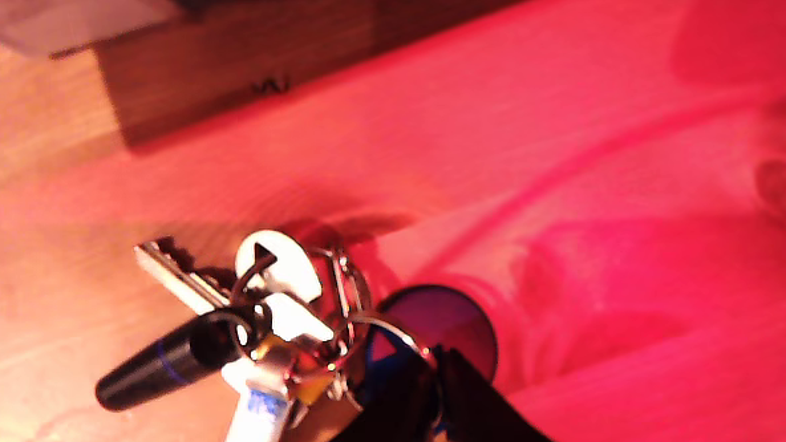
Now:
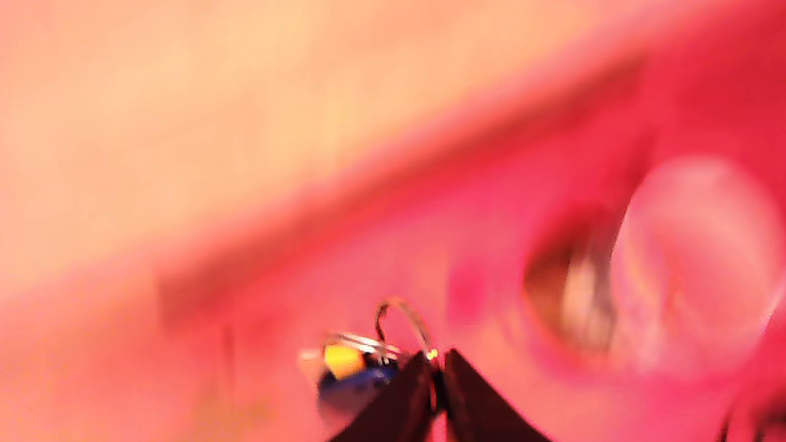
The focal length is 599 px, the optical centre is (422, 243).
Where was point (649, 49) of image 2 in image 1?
out of view
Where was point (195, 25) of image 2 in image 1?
out of view
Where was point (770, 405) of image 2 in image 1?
out of view
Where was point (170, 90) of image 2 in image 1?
out of view
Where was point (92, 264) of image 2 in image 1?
out of view
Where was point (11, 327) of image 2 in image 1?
out of view
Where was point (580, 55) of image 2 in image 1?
out of view
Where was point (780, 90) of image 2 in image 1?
out of view
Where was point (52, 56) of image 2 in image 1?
out of view
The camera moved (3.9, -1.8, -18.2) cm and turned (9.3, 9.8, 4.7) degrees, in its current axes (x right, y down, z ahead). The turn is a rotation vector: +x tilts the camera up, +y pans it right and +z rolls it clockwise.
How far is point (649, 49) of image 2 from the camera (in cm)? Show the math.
Match in image 1: out of view, so can't triangulate
Depth by eye ≈ 39.3 cm
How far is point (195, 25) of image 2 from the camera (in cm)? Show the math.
Match in image 1: out of view, so can't triangulate
Depth by eye ≈ 35.1 cm
